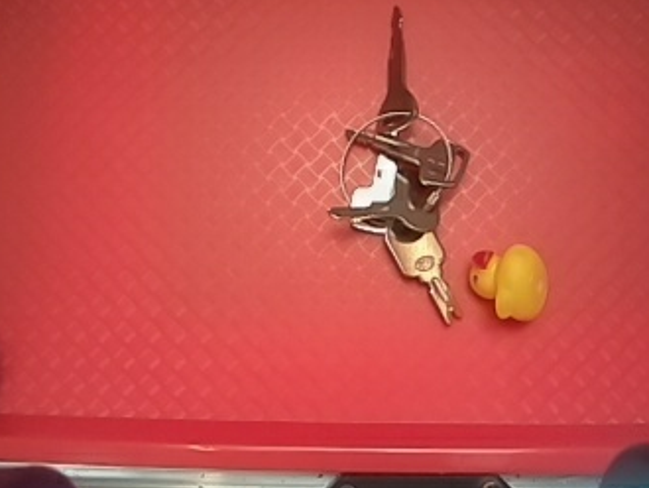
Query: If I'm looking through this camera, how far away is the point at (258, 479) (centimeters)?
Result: 30.0
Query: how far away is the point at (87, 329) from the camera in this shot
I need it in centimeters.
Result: 30.9
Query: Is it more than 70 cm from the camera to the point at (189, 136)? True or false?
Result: false
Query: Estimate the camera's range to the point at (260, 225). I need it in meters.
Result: 0.314
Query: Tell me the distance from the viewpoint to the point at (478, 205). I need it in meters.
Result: 0.310
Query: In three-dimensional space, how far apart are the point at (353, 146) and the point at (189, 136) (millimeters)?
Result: 81
